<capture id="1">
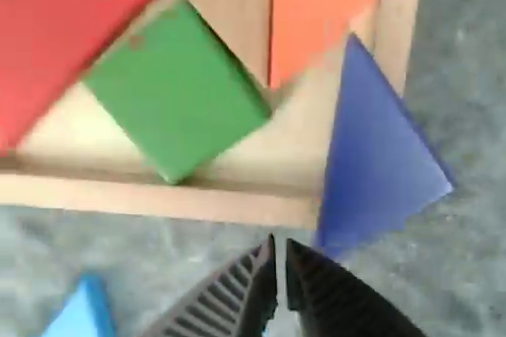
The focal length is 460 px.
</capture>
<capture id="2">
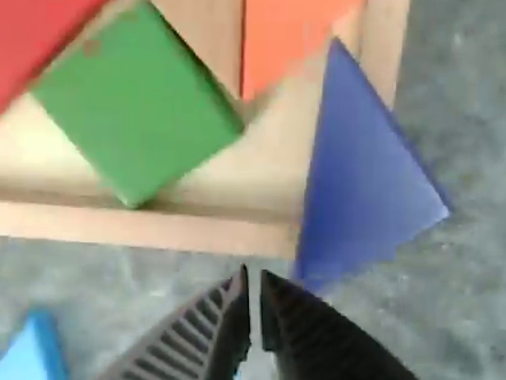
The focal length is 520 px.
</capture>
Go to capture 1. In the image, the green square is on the left.
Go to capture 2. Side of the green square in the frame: left.
